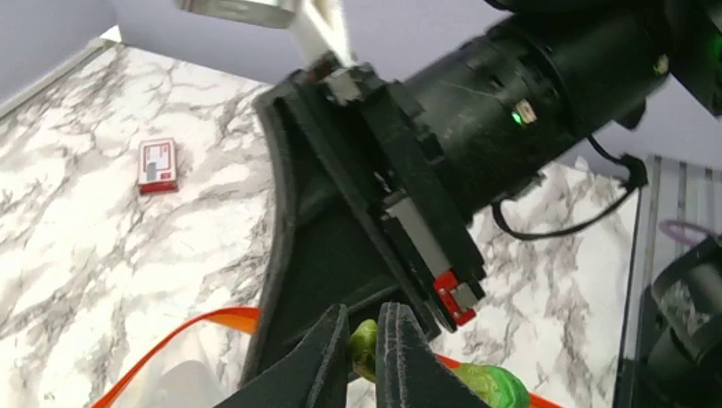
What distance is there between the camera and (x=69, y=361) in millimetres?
485

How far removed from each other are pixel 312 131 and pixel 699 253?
1.062 feet

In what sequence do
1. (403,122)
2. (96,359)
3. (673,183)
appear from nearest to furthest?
(403,122)
(96,359)
(673,183)

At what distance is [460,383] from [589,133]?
0.499 feet

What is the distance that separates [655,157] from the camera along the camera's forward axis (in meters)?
0.698

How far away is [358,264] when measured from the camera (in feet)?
0.687

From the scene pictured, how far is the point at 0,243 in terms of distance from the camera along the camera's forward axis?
22.63 inches

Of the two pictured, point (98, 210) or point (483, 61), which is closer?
point (483, 61)

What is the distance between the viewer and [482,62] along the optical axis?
20.5cm

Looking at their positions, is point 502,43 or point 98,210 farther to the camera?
point 98,210

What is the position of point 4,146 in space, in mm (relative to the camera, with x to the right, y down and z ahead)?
(-390, -62, 678)

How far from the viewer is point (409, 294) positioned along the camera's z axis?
0.201 meters

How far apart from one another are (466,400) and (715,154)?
2.341ft

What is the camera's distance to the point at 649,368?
0.463 metres

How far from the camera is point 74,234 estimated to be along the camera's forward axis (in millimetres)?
585

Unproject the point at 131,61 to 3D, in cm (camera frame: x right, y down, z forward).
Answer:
(-30.0, -18.6, 81.1)

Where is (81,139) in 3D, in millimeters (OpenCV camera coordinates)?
(-312, -71, 690)

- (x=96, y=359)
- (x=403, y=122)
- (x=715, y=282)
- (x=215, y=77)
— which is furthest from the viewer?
(x=215, y=77)

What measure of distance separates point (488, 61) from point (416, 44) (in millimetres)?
524

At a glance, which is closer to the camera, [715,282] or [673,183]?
[715,282]

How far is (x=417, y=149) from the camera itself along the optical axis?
0.185 m

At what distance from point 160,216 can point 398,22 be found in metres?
0.343

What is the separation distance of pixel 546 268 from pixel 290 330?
16.27 inches
